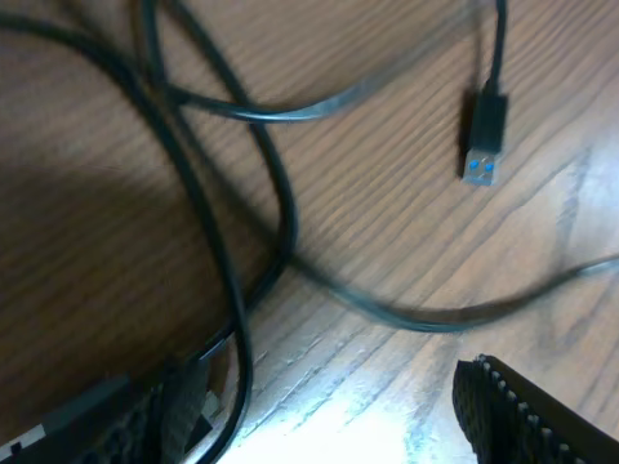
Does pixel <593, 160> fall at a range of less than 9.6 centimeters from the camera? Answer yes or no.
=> No
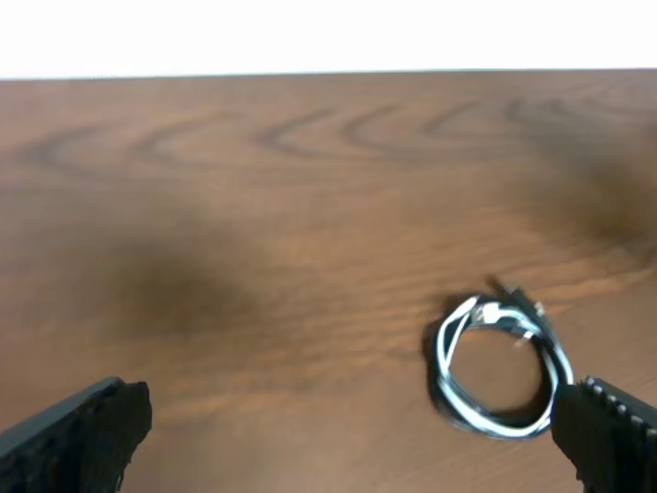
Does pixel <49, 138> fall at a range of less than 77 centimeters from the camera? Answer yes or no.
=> Yes
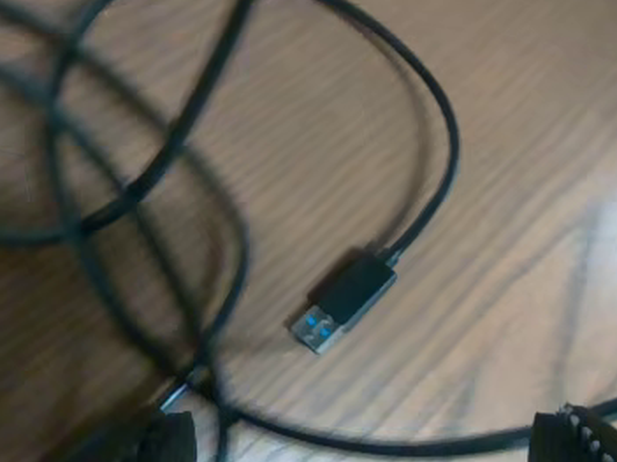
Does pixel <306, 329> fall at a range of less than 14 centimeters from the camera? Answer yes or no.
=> No
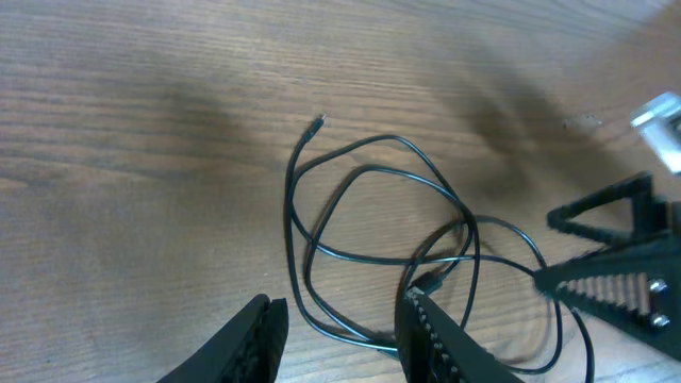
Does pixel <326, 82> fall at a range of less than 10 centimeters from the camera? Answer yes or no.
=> No
